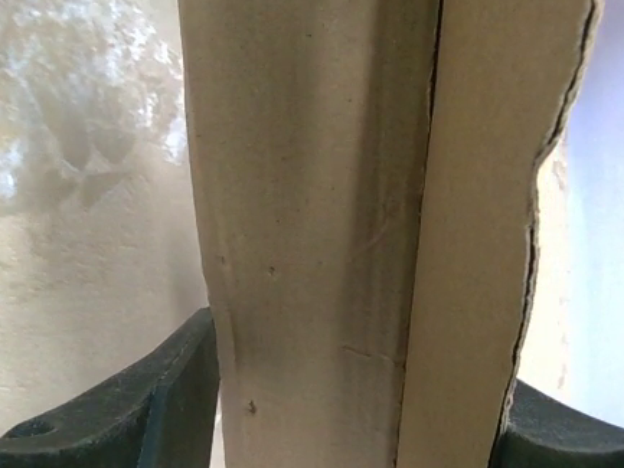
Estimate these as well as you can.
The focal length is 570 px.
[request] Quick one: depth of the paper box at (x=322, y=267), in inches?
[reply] The paper box at (x=322, y=267) sits about 4.3 in away.
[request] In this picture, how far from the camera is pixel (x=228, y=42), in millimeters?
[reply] About 97 mm.
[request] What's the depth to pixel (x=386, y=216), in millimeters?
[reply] Around 99 mm.
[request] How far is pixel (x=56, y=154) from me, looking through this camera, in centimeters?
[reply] I'd say 21.5 cm.
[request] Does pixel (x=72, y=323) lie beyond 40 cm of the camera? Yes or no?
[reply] No
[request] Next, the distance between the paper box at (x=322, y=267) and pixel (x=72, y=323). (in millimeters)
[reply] Best guess: 146 mm.
